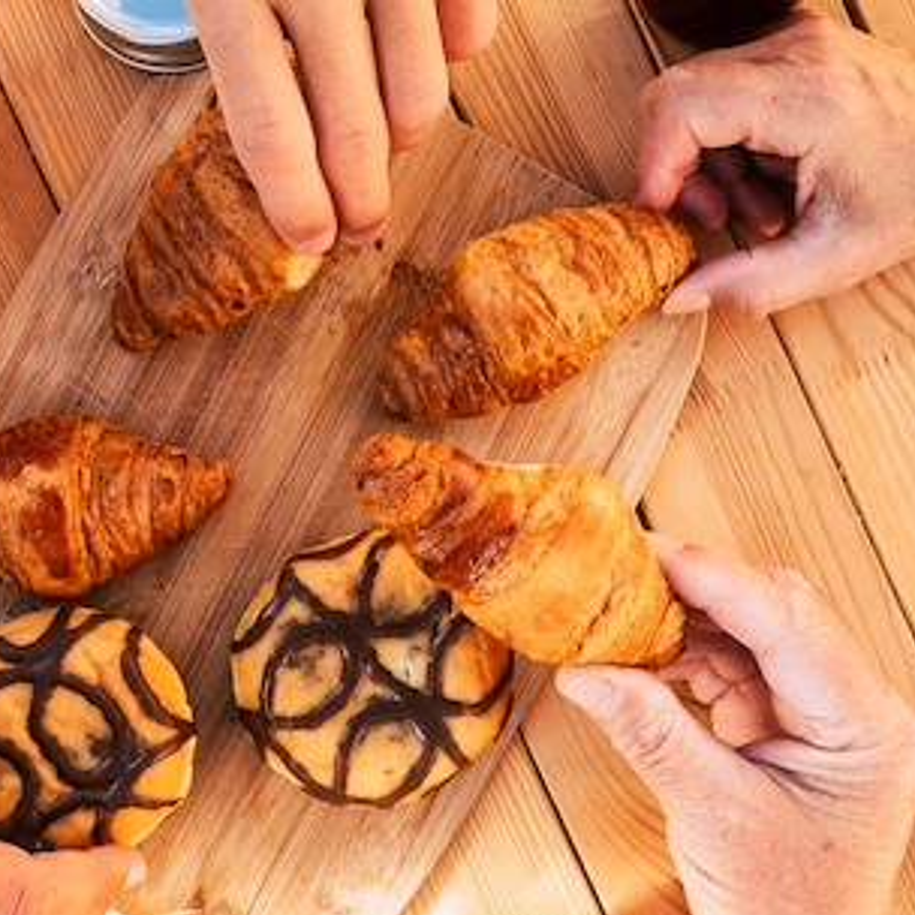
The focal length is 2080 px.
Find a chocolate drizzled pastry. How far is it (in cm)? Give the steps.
Position in the image: (365, 675)
Edges: (254, 600), (480, 753)
Size in the image = √((480 - 254)² + (753 - 600)²) = 273 px
Real size ≈ 9.0 cm
Depth = focal length × real size / size in the image = 2080 × 9.0 / 273 = 68.6 cm
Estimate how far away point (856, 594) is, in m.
0.751
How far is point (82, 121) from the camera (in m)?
0.745
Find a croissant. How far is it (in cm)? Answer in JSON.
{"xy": [46, 504], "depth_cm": 67.9}
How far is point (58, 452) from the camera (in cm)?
68.4
